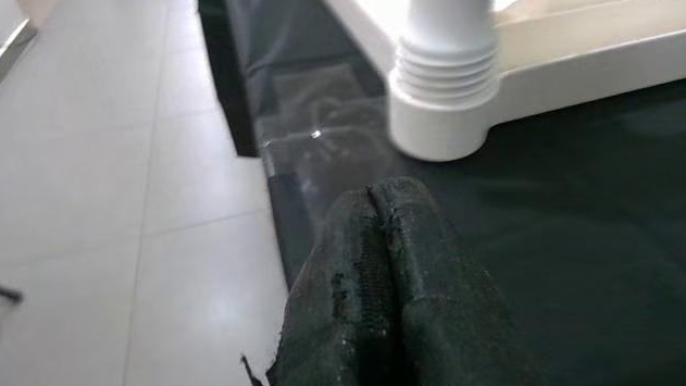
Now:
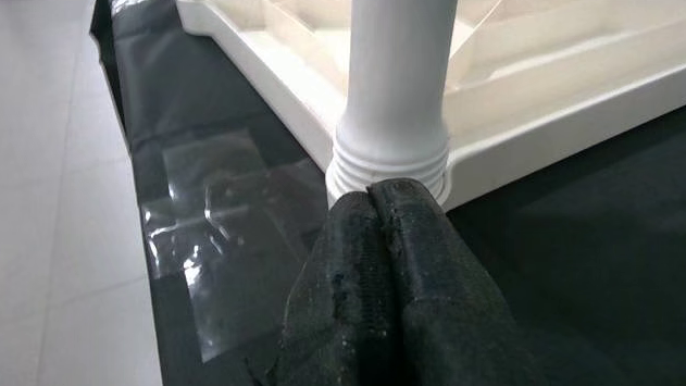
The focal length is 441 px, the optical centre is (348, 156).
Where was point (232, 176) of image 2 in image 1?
[335, 101]
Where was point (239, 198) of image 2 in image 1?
[343, 120]
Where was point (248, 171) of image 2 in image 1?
[349, 98]
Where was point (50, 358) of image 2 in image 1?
[143, 277]
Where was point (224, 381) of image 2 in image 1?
hidden
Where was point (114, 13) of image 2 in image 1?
out of view
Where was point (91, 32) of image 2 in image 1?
out of view
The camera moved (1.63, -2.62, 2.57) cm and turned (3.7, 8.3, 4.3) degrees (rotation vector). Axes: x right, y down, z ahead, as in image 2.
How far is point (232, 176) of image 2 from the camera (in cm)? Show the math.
In image 1: (335, 101)
Lens distortion: small
With the camera's turn undone = (335, 101) rotated by (-3.7, -8.3, -4.3) degrees = (268, 133)
Parallax in y = 133 - 176 = -43 px
Pixels from centre = 133 - 156 = -23 px
Depth = (focal length · move down - pixels from centre · move ahead) / parallax = (441 · (-2.62) - (-23) · 2.57) / (-43) = (-1155.42 - (-59.11)) / (-43) = -1096.31 / (-43) = 25.5 cm
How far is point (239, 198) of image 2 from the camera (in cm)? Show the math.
In image 1: (343, 120)
Lens distortion: small
With the camera's turn undone = (343, 120) rotated by (-3.7, -8.3, -4.3) degrees = (277, 151)
Parallax in y = 151 - 198 = -47 px
Pixels from centre = 151 - 156 = -5 px
Depth = (focal length · move down - pixels from centre · move ahead) / parallax = (441 · (-2.62) - (-5) · 2.57) / (-47) = (-1155.42 - (-12.85)) / (-47) = -1142.57 / (-47) = 24.3 cm
